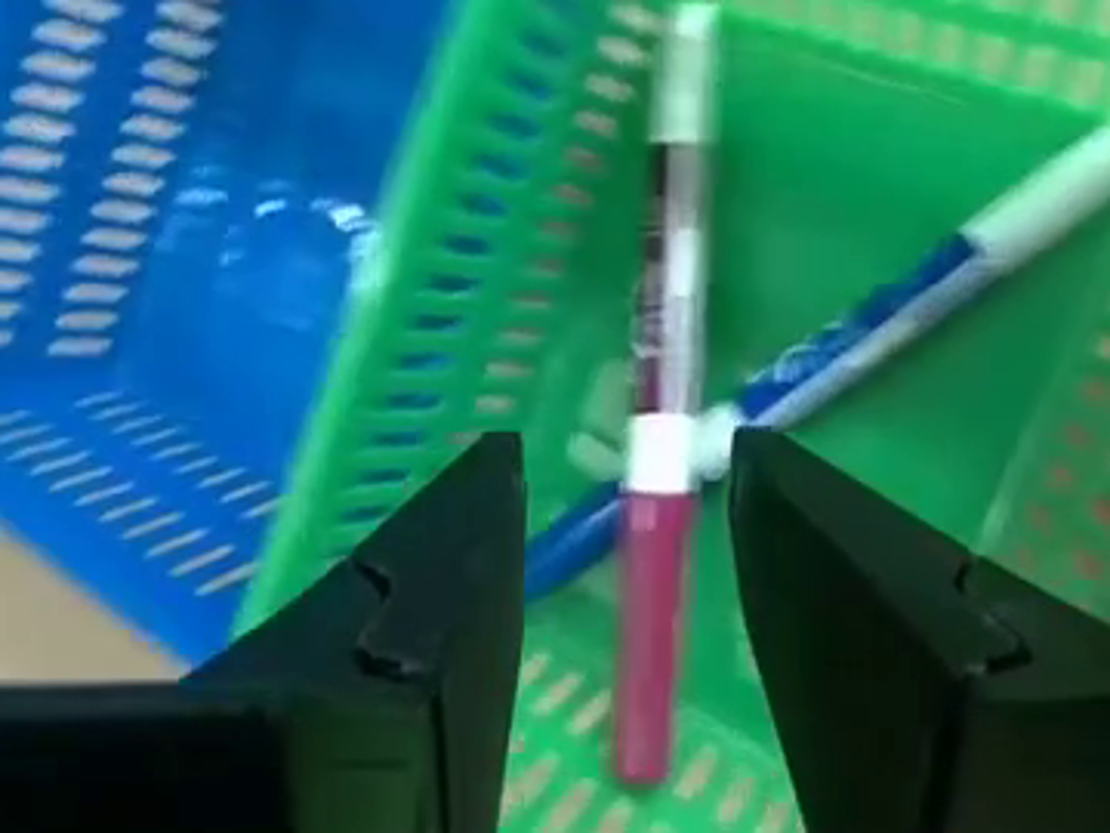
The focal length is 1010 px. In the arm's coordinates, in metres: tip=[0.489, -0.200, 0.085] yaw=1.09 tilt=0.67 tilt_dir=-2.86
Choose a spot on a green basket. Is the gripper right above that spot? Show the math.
Green basket: at (966, 7)
Spot straight below the gripper: (819, 448)
Error right in the image ≈ 0.030 m
Error up in the image ≈ 0.065 m
Image right, in the arm's axes = (cos(yaw), sin(yaw)) = (cos(1.09), sin(1.09)) = (0.462, 0.887)
Image up, in the arm's axes = (-sin(yaw), cos(yaw)) = (-0.887, 0.462)
Move = error right × image right + error up × image up = 0.030 × (0.462, 0.887) + 0.065 × (-0.887, 0.462) = (-0.044, 0.057) m
New position = tip + move = (0.489, -0.200) + (-0.044, 0.057) = (0.445, -0.143) m
Distance to move = √((-0.044)² + 0.057²) = 0.072 m
Lined up (within 0.02 m)? 0.072 ≥ 0.02, so no
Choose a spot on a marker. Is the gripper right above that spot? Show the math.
Marker: at (658, 510)
Spot straight below the gripper: (819, 448)
Error right in the image ≈ -0.022 m
Error up in the image ≈ -0.010 m
Image right, in the arm's axes = (cos(yaw), sin(yaw)) = (cos(1.09), sin(1.09)) = (0.462, 0.887)
Image up, in the arm's axes = (-sin(yaw), cos(yaw)) = (-0.887, 0.462)
Move = error right × image right + error up × image up = -0.022 × (0.462, 0.887) + (-0.010) × (-0.887, 0.462) = (-0.001, -0.024) m
New position = tip + move = (0.489, -0.200) + (-0.001, -0.024) = (0.488, -0.224) m
Distance to move = √((-0.001)² + (-0.024)²) = 0.024 m
Lined up (within 0.02 m)? 0.024 ≥ 0.02, so no
